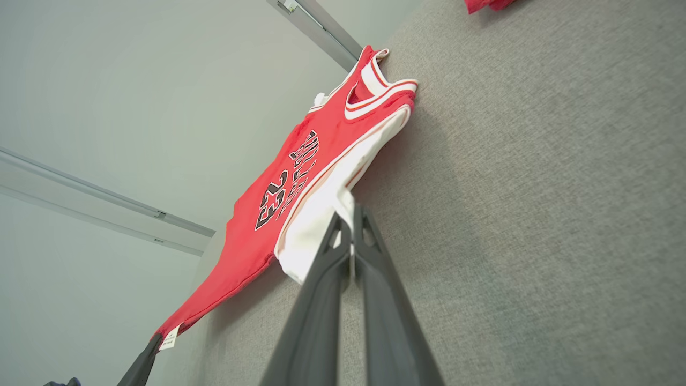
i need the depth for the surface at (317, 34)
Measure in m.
0.630 m
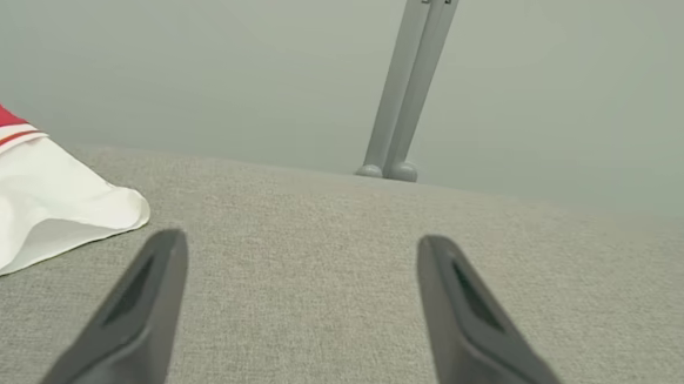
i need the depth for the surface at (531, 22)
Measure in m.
0.759 m
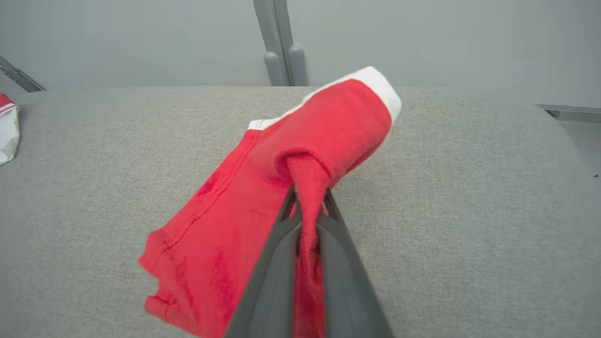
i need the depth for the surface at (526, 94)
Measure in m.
0.554 m
